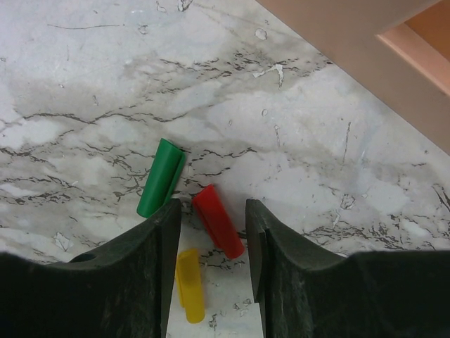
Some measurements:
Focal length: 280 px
**Question:** Toward which side of the photo does the green cap at (169,160) have to be moved to sit in line with the gripper?
**Answer:** Right.

**Question:** Direction in the image for moving the yellow cap at (188,278) to the red cap at (207,203)? Answer up or down.
**Answer:** Up.

**Question:** Does steering the gripper right carry it away from the yellow cap at (188,278)? Yes or no?
**Answer:** Yes.

**Question:** Tell me the move, in the camera's own directions (left/right, up/down, forward/back), that brings the green cap at (169,160) to where the red cap at (207,203) is.
**Answer:** 0.7 in right, 0.9 in down, 0.2 in forward.

